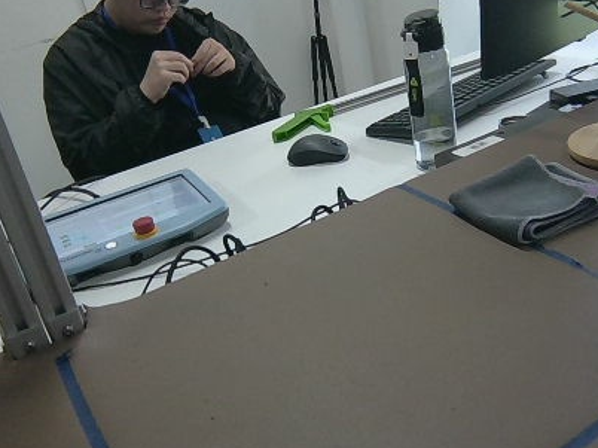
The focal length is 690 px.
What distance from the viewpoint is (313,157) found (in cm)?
119.4

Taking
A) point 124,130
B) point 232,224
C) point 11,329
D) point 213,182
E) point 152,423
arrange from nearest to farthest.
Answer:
1. point 152,423
2. point 11,329
3. point 232,224
4. point 213,182
5. point 124,130

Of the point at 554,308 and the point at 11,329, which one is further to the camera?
the point at 11,329

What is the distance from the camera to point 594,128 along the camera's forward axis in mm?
808

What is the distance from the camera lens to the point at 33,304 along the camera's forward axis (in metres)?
0.608

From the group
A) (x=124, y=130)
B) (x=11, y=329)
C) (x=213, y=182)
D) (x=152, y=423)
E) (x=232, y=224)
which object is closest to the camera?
(x=152, y=423)

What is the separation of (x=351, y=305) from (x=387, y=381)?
10.9 cm

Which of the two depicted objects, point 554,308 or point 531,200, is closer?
point 554,308

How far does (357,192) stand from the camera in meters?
1.047

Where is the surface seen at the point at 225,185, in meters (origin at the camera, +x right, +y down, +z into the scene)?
(-0.123, -0.065, 1.180)

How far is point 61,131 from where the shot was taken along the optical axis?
1.551 metres

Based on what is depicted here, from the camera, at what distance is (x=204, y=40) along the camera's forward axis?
163.4cm

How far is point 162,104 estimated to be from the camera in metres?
1.550

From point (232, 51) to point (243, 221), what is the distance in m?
0.781

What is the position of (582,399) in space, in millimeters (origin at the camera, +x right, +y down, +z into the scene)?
(185, 115, 441)

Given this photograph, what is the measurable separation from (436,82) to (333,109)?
427mm

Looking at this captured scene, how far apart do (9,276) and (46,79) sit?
108.0cm

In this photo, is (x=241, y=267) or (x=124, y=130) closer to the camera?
(x=241, y=267)

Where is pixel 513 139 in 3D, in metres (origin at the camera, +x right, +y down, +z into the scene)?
(0.271, -0.107, 0.854)

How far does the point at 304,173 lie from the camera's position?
1.160 m

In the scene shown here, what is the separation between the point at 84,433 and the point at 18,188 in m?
0.202

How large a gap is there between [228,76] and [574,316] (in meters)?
1.275

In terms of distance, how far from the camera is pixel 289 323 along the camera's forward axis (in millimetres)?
590
